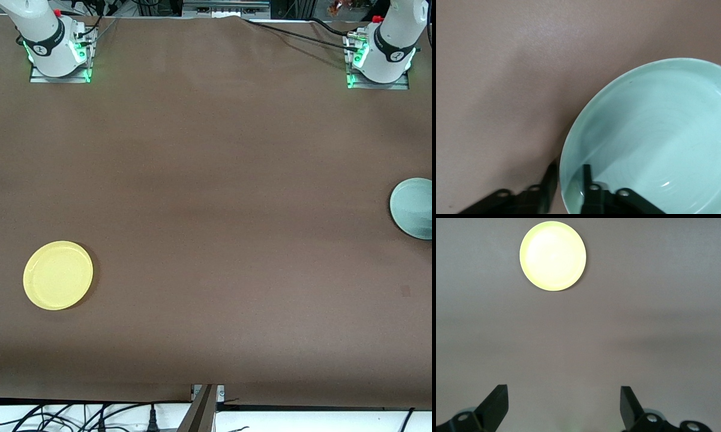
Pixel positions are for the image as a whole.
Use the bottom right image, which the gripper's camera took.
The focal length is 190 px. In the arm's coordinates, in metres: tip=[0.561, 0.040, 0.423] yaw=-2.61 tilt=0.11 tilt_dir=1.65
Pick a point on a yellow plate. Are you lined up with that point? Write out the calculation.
Yellow plate: pixel (552, 255)
Spot straight below the gripper: (580, 310)
Gap right in the image ≈ -0.078 m
Gap up in the image ≈ 0.156 m
Image right, in the arm's axes = (cos(yaw), sin(yaw)) = (cos(-2.61), sin(-2.61)) = (-0.862, -0.507)
Image up, in the arm's axes = (-sin(yaw), cos(yaw)) = (0.507, -0.862)
Move = gap right × image right + gap up × image up = -0.078 × (-0.862, -0.507) + 0.156 × (0.507, -0.862) = (0.146, -0.095) m
New position = tip + move = (0.561, 0.040) + (0.146, -0.095) = (0.707, -0.055) m
Distance to move = √(0.146² + (-0.095)²) = 0.174 m
Lined up (within 0.02 m)? 0.174 ≥ 0.02, so no
